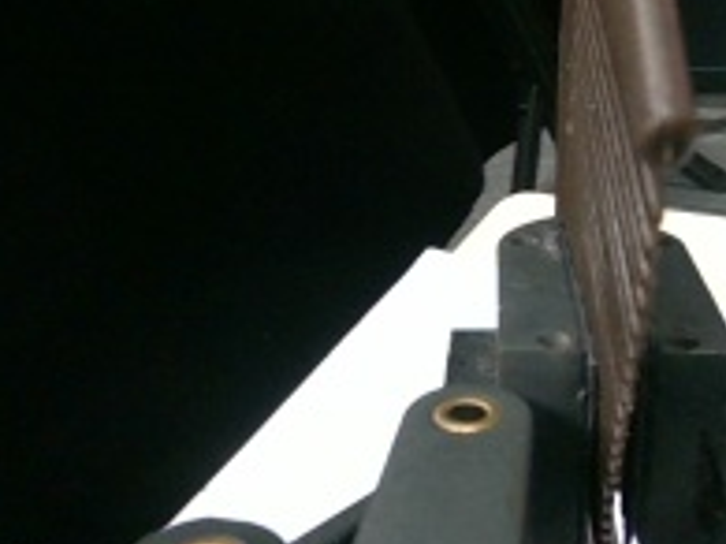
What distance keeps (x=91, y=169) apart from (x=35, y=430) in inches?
14.37

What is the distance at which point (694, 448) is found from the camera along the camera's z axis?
0.249ft

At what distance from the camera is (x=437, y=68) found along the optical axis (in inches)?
60.64

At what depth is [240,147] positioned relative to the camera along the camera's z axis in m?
1.33

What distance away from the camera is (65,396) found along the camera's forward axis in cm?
123.1

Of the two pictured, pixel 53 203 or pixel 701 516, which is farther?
pixel 53 203

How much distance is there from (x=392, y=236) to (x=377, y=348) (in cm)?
94.1

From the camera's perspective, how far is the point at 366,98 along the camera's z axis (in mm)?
1456

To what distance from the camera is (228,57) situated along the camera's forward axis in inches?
50.84

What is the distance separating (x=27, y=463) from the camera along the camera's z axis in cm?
121.7

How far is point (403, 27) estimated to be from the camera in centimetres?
147.8

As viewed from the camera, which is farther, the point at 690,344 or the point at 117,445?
the point at 117,445

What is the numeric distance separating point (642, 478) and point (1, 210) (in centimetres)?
117.6

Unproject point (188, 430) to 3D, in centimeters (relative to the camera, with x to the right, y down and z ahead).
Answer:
(-26.4, 24.6, 134.9)

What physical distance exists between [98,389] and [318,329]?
1.212 ft

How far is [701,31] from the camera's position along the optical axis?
1539 millimetres

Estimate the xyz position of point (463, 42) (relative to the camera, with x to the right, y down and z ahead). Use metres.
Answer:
(0.197, -0.446, 1.550)

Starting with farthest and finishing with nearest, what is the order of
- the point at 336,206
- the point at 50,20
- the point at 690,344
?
the point at 336,206 > the point at 50,20 > the point at 690,344

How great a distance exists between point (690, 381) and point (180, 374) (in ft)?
4.25

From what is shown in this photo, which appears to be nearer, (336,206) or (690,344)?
(690,344)

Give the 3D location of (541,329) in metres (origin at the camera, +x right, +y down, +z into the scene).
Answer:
(0.019, 0.006, 0.083)

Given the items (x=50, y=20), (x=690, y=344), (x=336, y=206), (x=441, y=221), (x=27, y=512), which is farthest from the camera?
(x=441, y=221)

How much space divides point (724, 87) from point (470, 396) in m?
1.75
